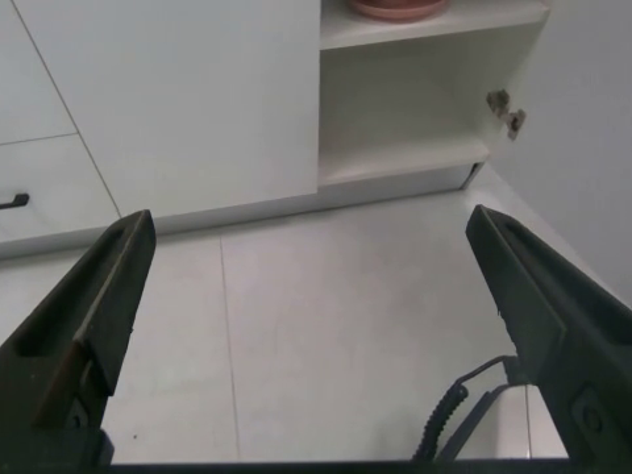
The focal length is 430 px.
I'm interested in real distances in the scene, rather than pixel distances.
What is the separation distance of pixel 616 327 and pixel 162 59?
625 mm

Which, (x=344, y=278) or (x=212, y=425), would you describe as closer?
(x=212, y=425)

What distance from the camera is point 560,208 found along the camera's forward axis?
0.78 meters

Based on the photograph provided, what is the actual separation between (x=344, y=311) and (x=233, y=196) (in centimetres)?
29.8

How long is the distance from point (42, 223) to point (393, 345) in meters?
0.67

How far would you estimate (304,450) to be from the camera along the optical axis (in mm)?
646

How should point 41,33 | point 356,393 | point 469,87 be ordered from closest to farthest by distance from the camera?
point 41,33
point 356,393
point 469,87

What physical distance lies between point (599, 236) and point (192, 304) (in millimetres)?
701

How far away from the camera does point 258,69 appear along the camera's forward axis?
637mm

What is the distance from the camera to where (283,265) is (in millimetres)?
878

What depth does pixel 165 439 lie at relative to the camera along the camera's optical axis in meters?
0.65

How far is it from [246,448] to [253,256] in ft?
1.23

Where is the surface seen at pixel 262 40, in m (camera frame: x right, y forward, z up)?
(-0.075, 0.605, 0.274)

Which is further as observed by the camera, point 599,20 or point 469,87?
point 469,87

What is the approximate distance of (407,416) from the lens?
69.0 cm

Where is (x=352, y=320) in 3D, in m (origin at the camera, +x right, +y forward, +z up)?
(0.064, 0.801, -0.153)

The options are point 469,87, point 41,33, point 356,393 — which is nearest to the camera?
point 41,33

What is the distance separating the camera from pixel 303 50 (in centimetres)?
63.2

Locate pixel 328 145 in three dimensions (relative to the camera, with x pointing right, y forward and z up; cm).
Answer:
(2.4, 91.8, 19.1)

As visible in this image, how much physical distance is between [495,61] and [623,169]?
0.31m

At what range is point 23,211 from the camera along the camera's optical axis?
729 millimetres

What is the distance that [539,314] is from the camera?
100 millimetres

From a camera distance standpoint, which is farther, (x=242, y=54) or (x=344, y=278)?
(x=344, y=278)
